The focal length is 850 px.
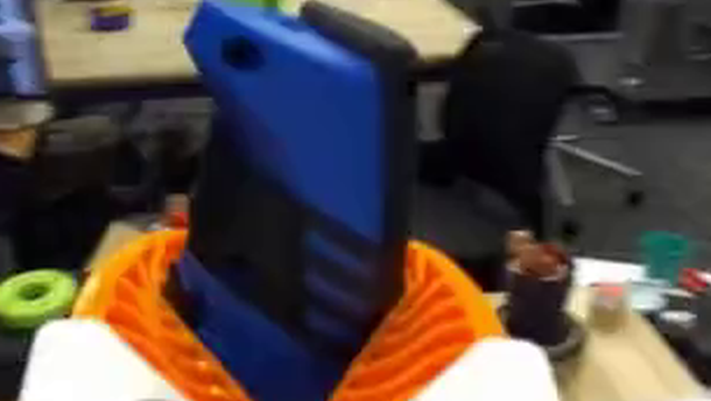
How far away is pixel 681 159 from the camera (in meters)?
3.501

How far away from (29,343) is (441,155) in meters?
1.614

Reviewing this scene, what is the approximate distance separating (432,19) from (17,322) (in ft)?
6.302

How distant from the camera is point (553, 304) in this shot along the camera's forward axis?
3.079 ft

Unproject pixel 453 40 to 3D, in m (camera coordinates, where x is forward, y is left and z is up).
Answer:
(2.397, -0.265, 0.444)

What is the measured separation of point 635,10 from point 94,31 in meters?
2.666

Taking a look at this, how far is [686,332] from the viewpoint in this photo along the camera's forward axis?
1443 mm

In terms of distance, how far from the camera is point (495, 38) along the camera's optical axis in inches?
85.46

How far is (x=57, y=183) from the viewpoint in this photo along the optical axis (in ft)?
8.271

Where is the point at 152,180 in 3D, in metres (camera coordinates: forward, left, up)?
(2.711, 0.659, 0.065)

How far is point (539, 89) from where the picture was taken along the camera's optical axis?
1991 millimetres

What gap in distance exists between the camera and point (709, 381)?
1.375 meters

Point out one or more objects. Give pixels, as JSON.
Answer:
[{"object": "blue screwdriver", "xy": [294, 155]}]

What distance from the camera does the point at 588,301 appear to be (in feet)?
3.473
